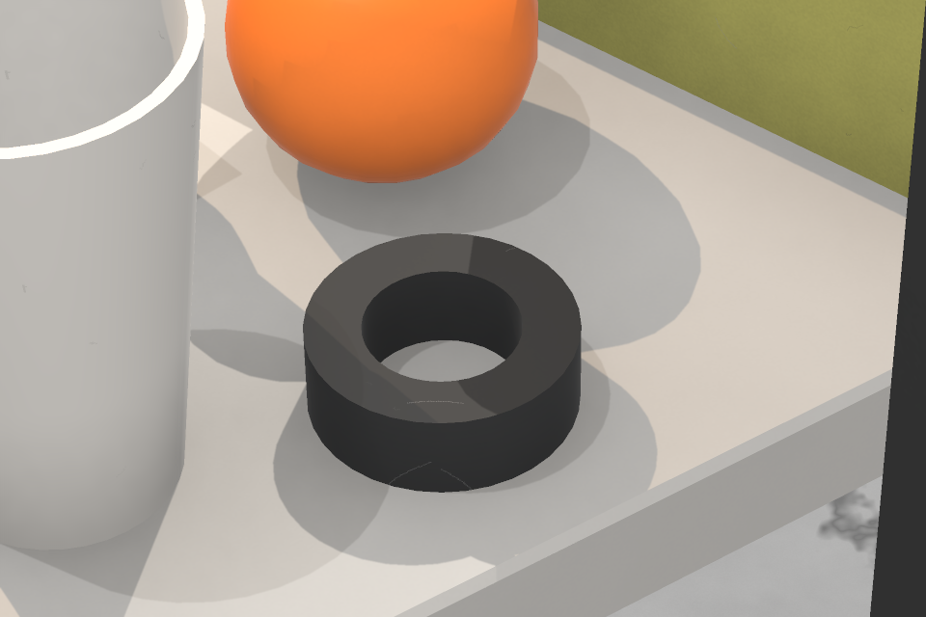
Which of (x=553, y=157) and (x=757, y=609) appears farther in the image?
(x=757, y=609)

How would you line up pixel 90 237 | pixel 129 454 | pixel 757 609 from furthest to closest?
1. pixel 757 609
2. pixel 129 454
3. pixel 90 237

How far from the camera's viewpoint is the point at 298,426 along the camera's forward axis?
73.5 cm

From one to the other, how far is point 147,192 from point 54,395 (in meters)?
0.048

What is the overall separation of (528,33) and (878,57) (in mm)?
73

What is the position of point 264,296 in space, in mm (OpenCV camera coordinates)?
(-41, -2, 763)

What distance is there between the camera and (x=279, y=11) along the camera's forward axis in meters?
0.753

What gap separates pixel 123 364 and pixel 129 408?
0.013 metres

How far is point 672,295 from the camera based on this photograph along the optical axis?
762 millimetres

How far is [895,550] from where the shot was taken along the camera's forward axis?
321mm

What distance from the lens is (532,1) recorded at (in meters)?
0.772

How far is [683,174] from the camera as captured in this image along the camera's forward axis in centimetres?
79.0

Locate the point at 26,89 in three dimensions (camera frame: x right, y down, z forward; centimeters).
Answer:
(-8.3, -4.2, 70.1)

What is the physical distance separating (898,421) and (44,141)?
416 millimetres

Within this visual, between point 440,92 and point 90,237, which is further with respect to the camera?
point 440,92

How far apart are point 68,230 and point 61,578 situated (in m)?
0.088

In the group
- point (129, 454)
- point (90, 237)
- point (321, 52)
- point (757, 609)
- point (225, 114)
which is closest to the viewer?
point (90, 237)

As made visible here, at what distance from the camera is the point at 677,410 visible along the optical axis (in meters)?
0.737

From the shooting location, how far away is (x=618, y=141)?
2.619ft

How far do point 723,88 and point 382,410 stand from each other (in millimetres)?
135

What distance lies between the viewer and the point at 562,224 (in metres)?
0.779

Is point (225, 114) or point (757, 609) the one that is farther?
point (757, 609)

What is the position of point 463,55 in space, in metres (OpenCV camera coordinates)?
(0.000, -0.052, 0.751)
